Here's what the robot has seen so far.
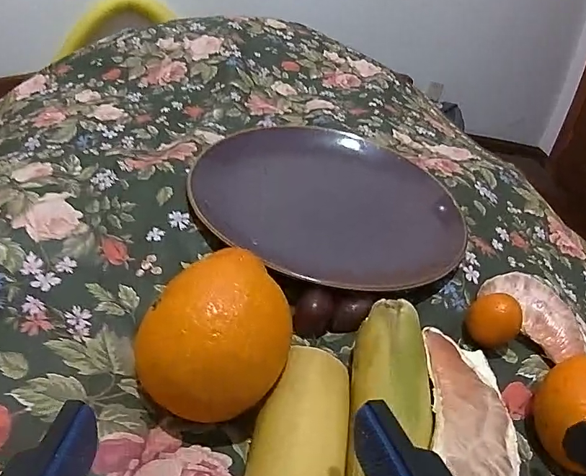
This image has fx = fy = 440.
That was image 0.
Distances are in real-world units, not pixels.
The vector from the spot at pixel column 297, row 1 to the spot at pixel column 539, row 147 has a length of 160.7 cm.
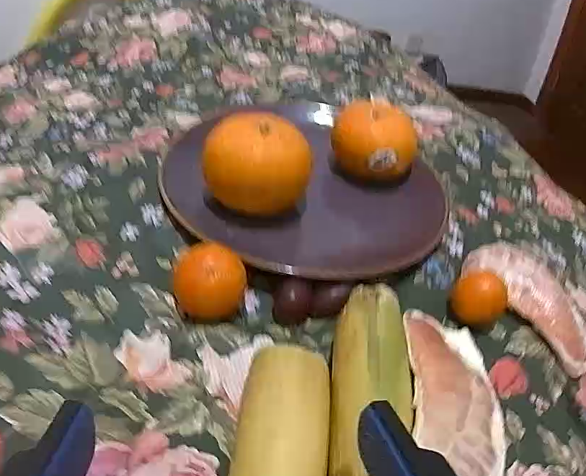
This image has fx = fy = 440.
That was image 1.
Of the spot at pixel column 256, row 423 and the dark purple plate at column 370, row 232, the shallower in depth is the spot at pixel column 256, row 423.
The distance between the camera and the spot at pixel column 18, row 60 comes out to 53.0 cm.
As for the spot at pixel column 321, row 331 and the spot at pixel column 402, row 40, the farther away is the spot at pixel column 402, row 40.
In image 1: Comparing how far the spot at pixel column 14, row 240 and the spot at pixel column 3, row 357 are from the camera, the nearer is the spot at pixel column 3, row 357.
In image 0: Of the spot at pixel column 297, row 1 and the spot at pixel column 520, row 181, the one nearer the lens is the spot at pixel column 520, row 181.
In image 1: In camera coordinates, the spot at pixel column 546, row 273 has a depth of 24.8 cm.
